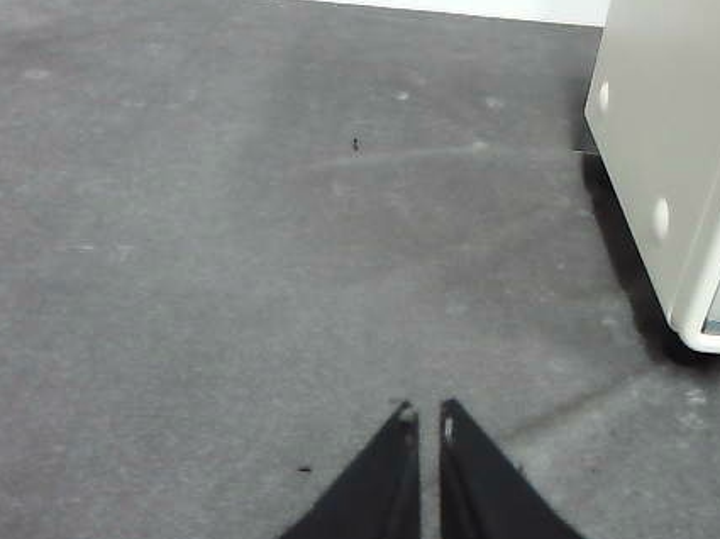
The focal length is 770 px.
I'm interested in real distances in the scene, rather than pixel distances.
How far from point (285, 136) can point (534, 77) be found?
0.212 metres

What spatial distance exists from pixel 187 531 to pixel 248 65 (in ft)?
1.249

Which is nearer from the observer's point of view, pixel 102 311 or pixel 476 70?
pixel 102 311

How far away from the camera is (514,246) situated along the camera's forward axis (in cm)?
37.1

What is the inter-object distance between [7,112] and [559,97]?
35.1 centimetres

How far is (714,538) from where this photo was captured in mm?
239

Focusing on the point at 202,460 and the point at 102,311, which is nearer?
the point at 202,460

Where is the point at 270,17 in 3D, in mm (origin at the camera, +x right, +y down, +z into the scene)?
(-73, -207, 634)

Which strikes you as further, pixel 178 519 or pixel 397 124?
pixel 397 124

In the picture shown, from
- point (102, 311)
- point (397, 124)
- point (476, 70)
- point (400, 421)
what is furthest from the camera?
point (476, 70)

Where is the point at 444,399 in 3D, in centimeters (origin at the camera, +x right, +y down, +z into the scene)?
(3.1, 4.8, 28.5)

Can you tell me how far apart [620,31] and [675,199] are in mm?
130

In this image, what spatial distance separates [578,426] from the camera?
276mm

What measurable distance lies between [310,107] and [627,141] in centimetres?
21.8

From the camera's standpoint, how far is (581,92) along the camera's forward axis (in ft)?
1.770

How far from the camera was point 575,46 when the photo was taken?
62.1 cm

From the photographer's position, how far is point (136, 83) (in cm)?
50.6

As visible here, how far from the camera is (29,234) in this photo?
1.183 ft

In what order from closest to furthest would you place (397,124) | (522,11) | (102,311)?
(102,311) < (397,124) < (522,11)

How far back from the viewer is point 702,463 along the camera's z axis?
263mm

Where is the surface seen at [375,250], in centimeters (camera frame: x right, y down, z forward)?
(0.7, -0.9, 36.3)

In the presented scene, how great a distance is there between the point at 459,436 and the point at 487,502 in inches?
0.75

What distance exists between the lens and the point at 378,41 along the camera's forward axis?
0.604 metres
